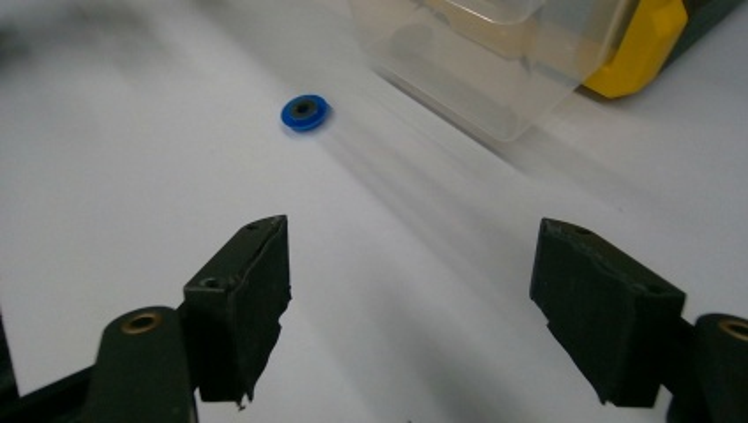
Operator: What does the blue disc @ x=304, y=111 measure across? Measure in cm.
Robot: roughly 2.8 centimetres
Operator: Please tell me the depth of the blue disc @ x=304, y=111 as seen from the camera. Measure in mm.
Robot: It's about 243 millimetres away.
